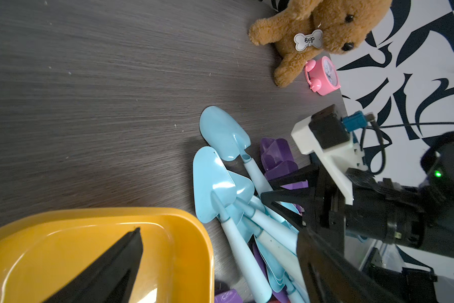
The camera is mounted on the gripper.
**Question:** Left/right offset of the blue shovel at 214,185 with respect to the end effector?
**Answer:** Left: 0.2 cm

**Question:** Measured only along the gripper's pointing direction, how far away from the fingertips is the blue shovel at 214,185?
**Answer:** 12.0 cm

**Question:** Gripper needs to go left or right to reach the pale handle at 259,287?
**Answer:** Right

